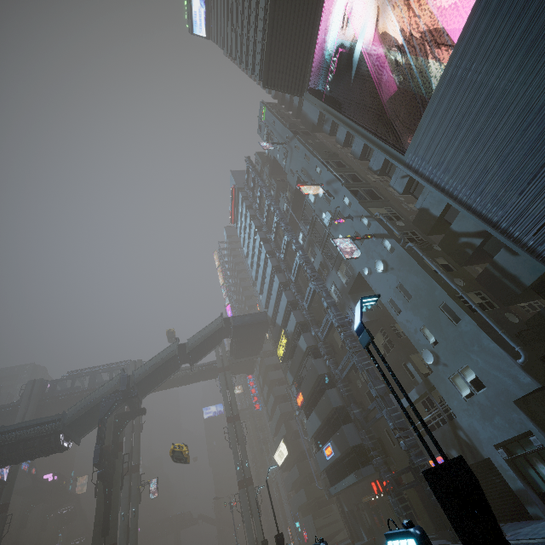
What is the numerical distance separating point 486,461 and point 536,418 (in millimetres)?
3982

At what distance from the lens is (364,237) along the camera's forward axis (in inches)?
798

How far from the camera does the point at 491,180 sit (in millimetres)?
11031

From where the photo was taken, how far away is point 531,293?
44.5ft

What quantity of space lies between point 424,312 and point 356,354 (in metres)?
6.20

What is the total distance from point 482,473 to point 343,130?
86.4ft

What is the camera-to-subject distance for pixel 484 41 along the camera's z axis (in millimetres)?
10695

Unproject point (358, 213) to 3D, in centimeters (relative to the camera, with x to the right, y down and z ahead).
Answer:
(688, -475, 2189)

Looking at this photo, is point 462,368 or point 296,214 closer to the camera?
point 462,368

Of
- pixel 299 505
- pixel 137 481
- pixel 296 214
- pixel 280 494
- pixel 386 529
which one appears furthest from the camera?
pixel 280 494

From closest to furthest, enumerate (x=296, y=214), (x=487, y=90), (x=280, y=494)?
(x=487, y=90) → (x=296, y=214) → (x=280, y=494)

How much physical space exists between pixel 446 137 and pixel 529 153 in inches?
144

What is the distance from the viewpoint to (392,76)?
1391 inches

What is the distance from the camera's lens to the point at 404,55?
33.2 m

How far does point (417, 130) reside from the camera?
14.0m

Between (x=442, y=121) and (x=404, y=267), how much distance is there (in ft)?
28.1

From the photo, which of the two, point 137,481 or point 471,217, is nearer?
point 471,217

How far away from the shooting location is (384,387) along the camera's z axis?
19.1 metres

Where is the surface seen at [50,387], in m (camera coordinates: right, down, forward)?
(-38.16, 19.85, 46.88)

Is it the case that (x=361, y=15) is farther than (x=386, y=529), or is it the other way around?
(x=361, y=15)

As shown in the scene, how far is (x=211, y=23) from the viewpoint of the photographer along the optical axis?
47844 mm

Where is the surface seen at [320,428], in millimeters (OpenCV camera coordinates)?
(4770, 15492, 27016)

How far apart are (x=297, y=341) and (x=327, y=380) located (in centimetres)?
603
